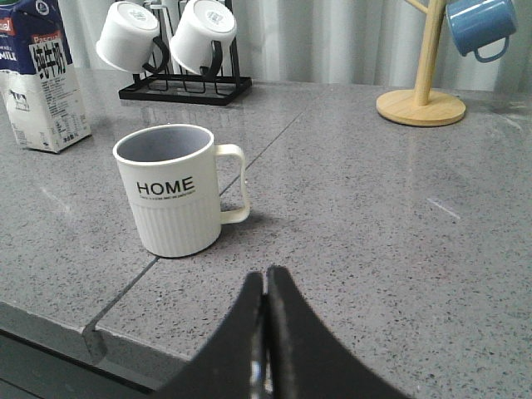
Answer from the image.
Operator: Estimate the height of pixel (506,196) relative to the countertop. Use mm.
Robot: about 0 mm
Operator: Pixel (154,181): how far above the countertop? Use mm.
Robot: about 80 mm
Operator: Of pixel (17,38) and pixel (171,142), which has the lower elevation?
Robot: pixel (171,142)
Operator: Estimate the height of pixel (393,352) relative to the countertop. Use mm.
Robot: about 0 mm
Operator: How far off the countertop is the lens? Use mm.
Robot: about 232 mm
